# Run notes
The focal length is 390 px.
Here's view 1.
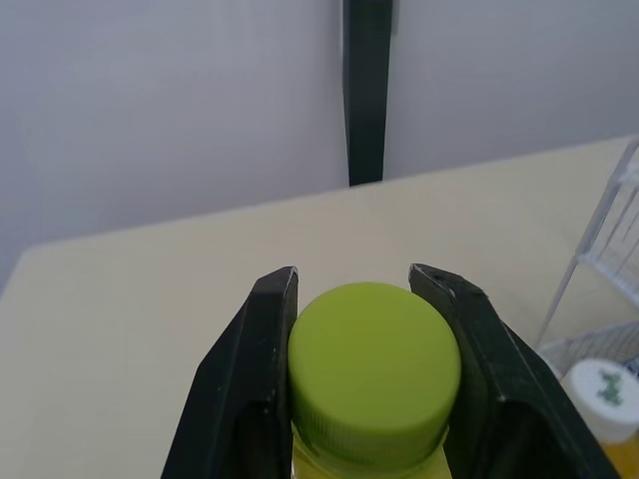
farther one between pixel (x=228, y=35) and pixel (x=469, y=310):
pixel (x=228, y=35)
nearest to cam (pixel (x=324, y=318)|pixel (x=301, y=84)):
pixel (x=324, y=318)
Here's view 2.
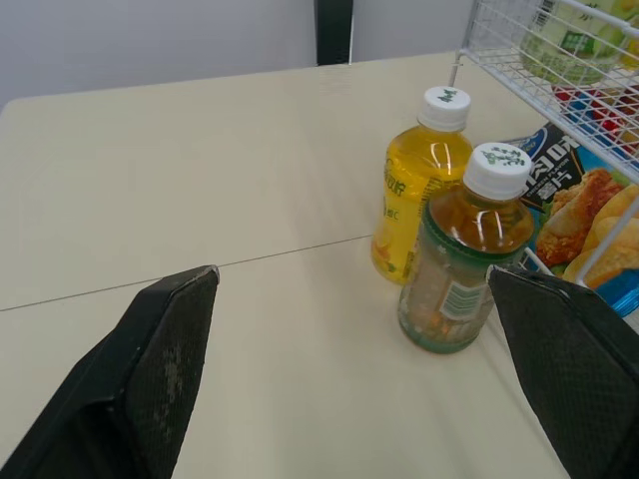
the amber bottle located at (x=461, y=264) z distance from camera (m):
0.221
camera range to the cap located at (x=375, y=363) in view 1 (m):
0.067
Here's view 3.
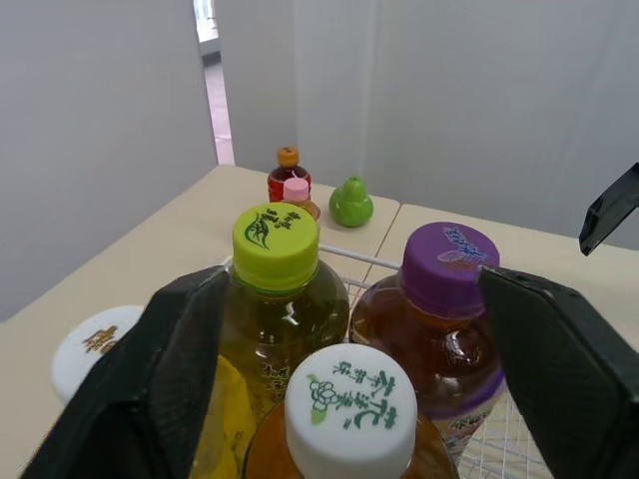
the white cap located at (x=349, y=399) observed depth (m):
0.083
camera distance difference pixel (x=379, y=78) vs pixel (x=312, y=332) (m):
0.655
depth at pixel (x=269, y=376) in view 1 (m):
0.058
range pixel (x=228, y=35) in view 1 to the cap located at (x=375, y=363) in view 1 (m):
0.597
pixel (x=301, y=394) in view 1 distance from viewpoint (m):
0.064
